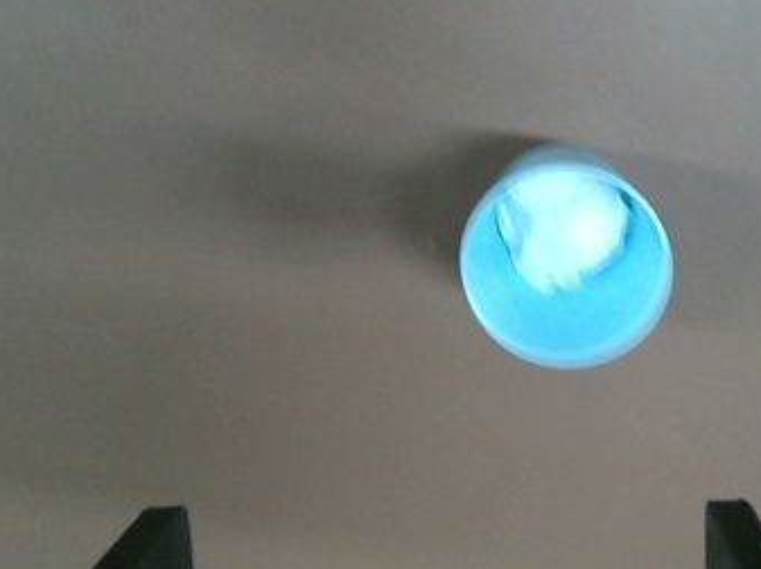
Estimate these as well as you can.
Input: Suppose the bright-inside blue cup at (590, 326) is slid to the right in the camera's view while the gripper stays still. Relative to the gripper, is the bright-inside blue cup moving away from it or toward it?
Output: away from it
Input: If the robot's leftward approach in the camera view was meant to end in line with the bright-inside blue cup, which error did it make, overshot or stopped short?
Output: overshot
